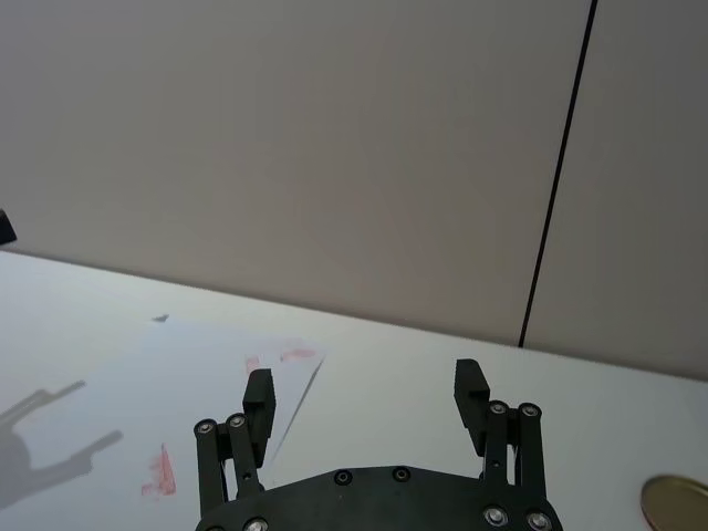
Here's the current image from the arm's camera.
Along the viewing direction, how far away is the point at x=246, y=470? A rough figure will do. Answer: 13 centimetres
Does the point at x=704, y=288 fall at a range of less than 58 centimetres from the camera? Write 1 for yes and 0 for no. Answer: 1
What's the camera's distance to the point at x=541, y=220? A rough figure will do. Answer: 39 centimetres
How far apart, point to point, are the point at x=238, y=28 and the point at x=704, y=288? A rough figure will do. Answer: 48 centimetres
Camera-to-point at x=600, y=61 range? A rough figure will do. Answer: 32 centimetres
